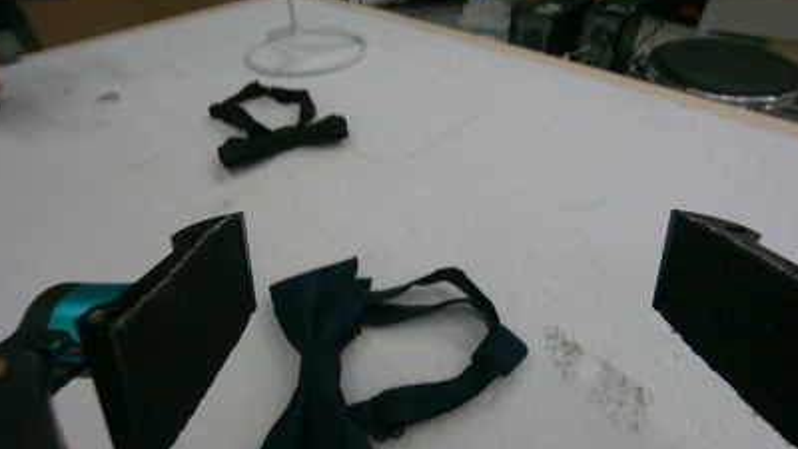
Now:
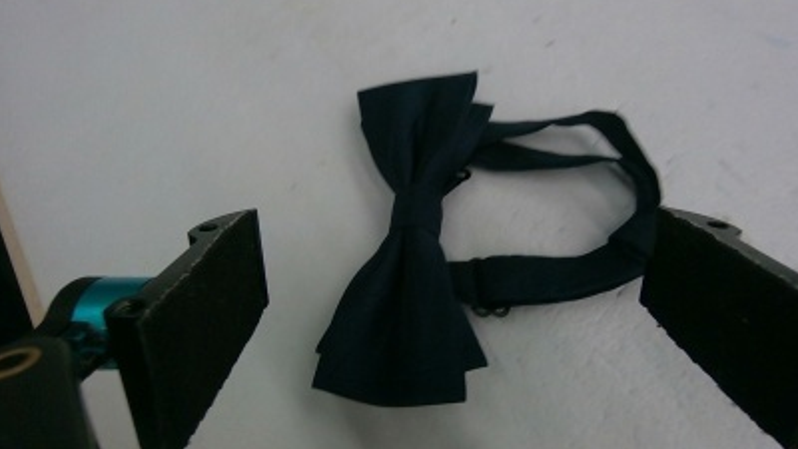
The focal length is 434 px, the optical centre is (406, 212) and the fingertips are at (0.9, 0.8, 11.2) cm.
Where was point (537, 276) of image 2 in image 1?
[421, 396]
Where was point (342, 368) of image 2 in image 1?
out of view
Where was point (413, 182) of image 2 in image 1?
[315, 342]
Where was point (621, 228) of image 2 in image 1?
[478, 348]
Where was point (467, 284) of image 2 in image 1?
[367, 415]
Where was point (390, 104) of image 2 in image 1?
[294, 291]
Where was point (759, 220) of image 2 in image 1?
[579, 324]
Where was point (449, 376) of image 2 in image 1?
out of view
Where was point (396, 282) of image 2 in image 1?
[304, 420]
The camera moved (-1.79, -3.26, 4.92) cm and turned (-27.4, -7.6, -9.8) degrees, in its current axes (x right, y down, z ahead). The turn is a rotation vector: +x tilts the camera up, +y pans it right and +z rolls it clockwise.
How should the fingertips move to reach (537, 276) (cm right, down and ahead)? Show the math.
Same point in image 1: (421, 396)
Lens distortion: small
Without the rotation = (421, 396) rotated by (27.4, 7.6, 9.8) degrees = (464, 184)
Parallax in y = 184 - 276 = -92 px
Pixels from centre = 184 - 212 = -28 px
Depth = (focal length · move down - pixels from centre · move ahead) / parallax = (434 · (-3.26) - (-28) · 4.92) / (-92) = (-1414.84 - (-137.76)) / (-92) = -1277.08 / (-92) = 13.9 cm
Right of the camera = (x - centre x) · depth / focal length = (537 - 406) · 13.9 / 434 = 4.2 cm
Down from the camera = (y - centre y) · depth / focal length = (276 - 212) · 13.9 / 434 = 2.0 cm
Offset = (right, down, depth) - fingertips = (4.2, 2.0, 13.9) - (0.9, 0.8, 11.2) = (3.3, 1.2, 2.7) cm
If I closed now, would that point be between the fingertips? no
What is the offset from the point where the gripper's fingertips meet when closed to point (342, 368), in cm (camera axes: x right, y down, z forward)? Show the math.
Same point in image 1: out of view, so can't triangulate
Depth ≈ 13.0 cm
Right of the camera = (x - centre x) · depth / focal length = (342 - 406) · 13.0 / 434 = -1.9 cm
Down from the camera = (y - centre y) · depth / focal length = (368 - 212) · 13.0 / 434 = 4.7 cm
Offset = (right, down, depth) - fingertips = (-1.9, 4.7, 13.0) - (0.9, 0.8, 11.2) = (-2.8, 3.9, 1.8) cm
If I closed now, would that point be between the fingertips? no
